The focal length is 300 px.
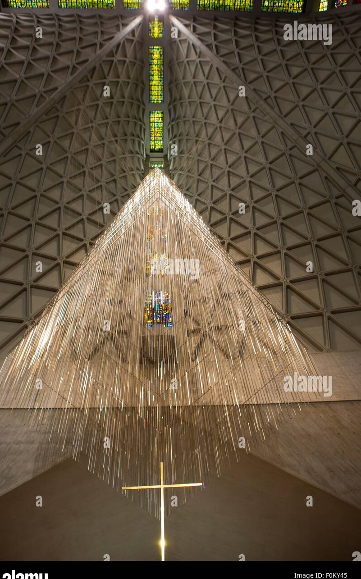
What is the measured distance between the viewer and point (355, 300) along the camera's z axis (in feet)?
43.4

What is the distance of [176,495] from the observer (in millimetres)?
5778

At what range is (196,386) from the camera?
5.80 m

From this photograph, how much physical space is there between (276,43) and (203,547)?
2465 cm

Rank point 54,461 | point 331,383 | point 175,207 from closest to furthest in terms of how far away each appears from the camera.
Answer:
1. point 175,207
2. point 54,461
3. point 331,383

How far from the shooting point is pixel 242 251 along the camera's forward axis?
643 inches

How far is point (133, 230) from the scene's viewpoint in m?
6.53

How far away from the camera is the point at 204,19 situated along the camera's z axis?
19.7 metres

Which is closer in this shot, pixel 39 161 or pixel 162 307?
pixel 162 307

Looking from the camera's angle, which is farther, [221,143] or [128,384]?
[221,143]

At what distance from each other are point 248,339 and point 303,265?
33.4 ft

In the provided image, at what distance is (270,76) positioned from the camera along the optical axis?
1721 cm

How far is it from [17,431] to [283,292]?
12065 mm

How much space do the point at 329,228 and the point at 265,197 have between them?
3.89m

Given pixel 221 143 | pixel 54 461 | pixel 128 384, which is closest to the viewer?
pixel 128 384

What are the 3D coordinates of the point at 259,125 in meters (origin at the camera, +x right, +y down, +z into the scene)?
(4.58, -9.56, 17.49)

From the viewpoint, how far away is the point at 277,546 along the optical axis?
8815 mm

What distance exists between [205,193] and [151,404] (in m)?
16.1

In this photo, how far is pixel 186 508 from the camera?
31.2 feet

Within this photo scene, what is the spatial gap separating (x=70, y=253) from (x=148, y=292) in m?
10.9

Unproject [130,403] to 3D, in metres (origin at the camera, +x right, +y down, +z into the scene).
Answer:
(-0.93, 2.13, 5.60)

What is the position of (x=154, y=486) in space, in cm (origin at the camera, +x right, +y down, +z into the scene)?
(-52, 389, 591)

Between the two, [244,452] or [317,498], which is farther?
[317,498]
